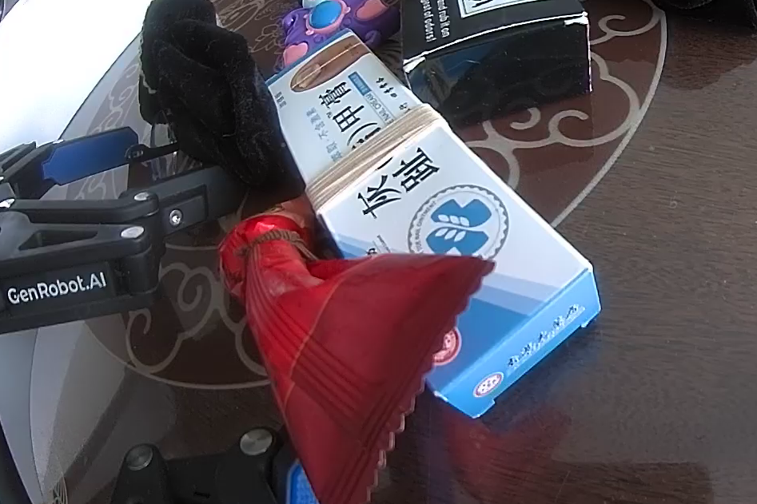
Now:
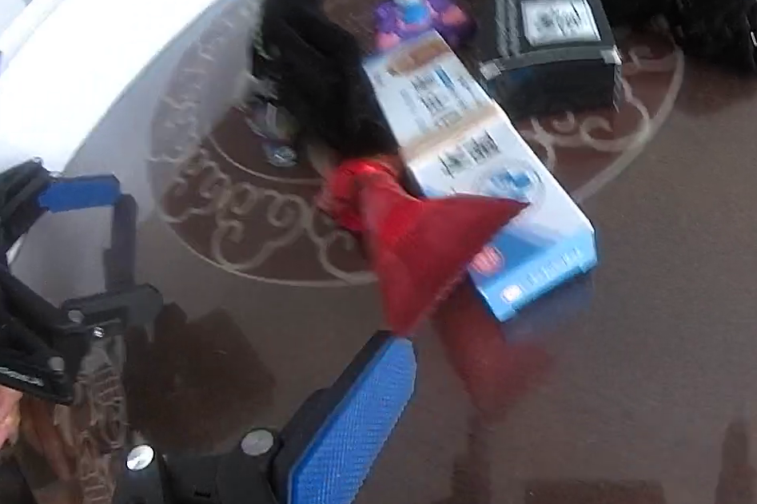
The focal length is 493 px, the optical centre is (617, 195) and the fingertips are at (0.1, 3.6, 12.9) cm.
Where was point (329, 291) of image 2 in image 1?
[252, 396]
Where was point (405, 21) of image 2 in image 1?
[315, 26]
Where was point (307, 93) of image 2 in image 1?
[201, 124]
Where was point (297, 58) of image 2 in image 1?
[181, 80]
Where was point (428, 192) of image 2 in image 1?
[345, 245]
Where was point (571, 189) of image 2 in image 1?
[546, 210]
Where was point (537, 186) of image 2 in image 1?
[499, 216]
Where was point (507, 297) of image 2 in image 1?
[482, 391]
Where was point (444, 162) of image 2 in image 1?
[364, 198]
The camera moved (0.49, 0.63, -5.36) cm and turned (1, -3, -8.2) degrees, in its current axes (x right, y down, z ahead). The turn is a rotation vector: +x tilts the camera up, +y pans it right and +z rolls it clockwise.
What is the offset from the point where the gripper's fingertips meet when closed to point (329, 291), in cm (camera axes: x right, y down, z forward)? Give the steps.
In image 1: (252, 396)
Lens distortion: too large to triangulate
Depth ≈ 15.9 cm
Right of the camera ≈ -10.7 cm
Down from the camera ≈ 3.6 cm
From the fingertips = (right, down, depth) - fingertips = (-10.7, 3.6, 15.9) - (0.1, 3.6, 12.9) = (-10.8, 0.0, 3.0) cm
Would closing now pinch that exact spot? no
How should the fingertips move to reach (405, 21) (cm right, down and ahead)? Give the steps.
In image 1: (315, 26)
Lens distortion: too large to triangulate
Depth ≈ 22.8 cm
Right of the camera ≈ -11.0 cm
Down from the camera ≈ -9.0 cm
From the fingertips = (right, down, depth) - fingertips = (-11.0, -9.0, 22.8) - (0.1, 3.6, 12.9) = (-11.1, -12.6, 9.9) cm
Would closing now pinch that exact spot? no
